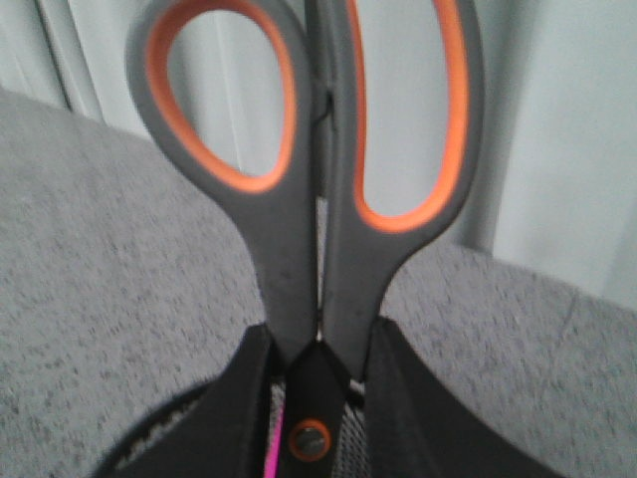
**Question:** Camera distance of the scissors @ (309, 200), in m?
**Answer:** ~0.108 metres

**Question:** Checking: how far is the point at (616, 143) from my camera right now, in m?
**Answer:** ~0.270 metres

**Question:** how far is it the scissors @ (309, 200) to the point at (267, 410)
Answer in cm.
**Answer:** ~4.4 centimetres

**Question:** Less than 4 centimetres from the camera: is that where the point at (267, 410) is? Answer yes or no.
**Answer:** no

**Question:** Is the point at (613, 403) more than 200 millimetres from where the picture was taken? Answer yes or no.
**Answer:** yes

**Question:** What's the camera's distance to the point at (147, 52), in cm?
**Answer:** ~9.7 centimetres

